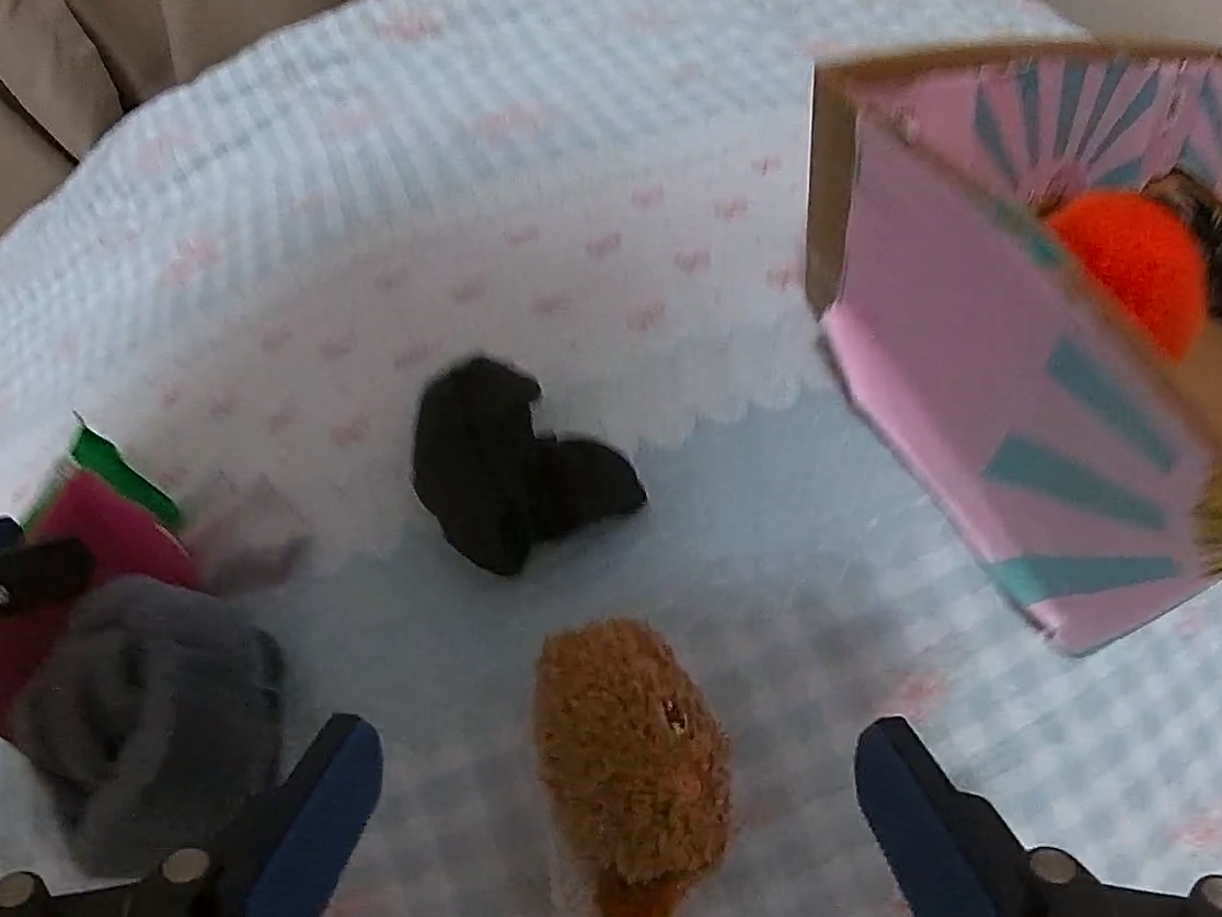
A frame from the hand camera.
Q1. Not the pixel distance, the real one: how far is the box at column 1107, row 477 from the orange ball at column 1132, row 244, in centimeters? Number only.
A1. 11.0

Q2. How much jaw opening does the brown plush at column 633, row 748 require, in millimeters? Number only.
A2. 44

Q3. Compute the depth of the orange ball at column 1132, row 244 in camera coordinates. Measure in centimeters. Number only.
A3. 15.8

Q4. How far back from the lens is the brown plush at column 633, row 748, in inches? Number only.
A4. 5.6

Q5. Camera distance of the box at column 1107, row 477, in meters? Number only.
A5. 0.123

